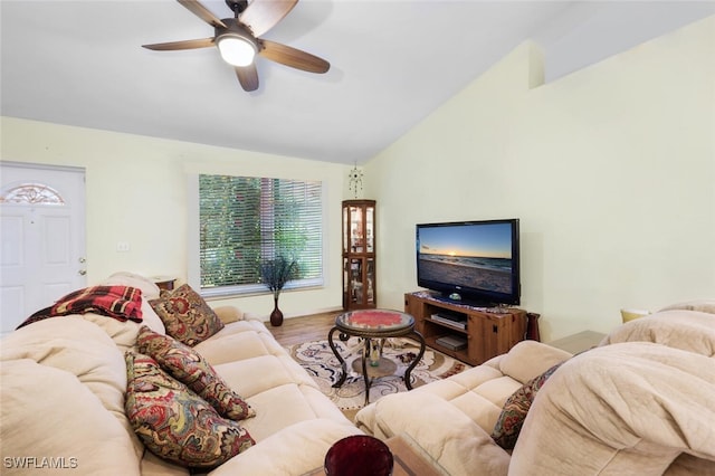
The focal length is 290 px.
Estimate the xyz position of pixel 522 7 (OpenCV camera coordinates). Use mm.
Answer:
(1268, -1775, 2209)

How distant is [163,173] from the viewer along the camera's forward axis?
3465 mm

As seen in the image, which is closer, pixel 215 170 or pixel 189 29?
pixel 189 29

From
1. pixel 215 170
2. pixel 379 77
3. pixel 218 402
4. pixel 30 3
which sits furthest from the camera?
pixel 215 170

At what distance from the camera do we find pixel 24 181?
2.96m

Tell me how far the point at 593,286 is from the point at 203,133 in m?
4.18

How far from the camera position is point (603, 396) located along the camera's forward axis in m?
0.49

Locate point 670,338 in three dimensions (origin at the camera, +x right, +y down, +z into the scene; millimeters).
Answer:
(682, 218, 625)

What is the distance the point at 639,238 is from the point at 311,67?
8.59ft

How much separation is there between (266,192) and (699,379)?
4.21 metres

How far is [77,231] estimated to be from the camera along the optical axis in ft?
10.4

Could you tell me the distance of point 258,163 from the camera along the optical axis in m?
3.98

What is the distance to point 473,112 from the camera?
3.06m

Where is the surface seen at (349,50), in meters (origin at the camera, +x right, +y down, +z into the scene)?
(-0.07, -1.56, 2.39)

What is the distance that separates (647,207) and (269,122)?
3.47 metres

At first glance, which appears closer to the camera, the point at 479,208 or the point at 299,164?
the point at 479,208

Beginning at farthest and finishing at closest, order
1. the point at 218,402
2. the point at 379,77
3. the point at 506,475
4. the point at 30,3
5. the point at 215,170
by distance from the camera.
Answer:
1. the point at 215,170
2. the point at 379,77
3. the point at 30,3
4. the point at 218,402
5. the point at 506,475

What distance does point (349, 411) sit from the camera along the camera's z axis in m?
2.01

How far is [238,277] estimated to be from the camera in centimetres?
400

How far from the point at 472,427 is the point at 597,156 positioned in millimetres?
2285

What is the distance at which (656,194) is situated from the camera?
1.96m

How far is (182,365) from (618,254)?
2826mm

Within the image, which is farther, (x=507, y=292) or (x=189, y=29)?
(x=507, y=292)
